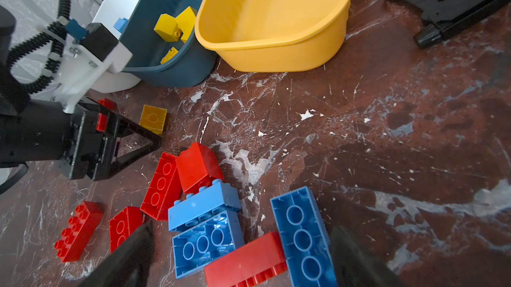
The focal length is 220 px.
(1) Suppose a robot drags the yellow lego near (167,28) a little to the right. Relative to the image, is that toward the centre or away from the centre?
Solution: Toward the centre
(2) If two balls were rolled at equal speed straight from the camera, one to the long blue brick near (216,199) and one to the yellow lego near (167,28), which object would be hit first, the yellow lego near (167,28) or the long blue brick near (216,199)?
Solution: The long blue brick
